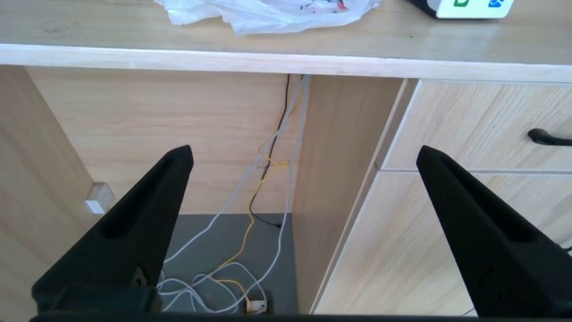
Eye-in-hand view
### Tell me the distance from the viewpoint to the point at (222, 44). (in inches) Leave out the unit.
10.2

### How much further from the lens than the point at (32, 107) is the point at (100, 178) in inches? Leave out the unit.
11.6

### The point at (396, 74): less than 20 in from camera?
Yes

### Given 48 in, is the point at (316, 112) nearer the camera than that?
Yes

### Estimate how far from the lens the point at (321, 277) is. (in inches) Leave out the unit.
26.6

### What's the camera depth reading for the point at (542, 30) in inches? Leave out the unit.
12.3

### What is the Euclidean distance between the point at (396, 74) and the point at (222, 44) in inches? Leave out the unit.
6.4

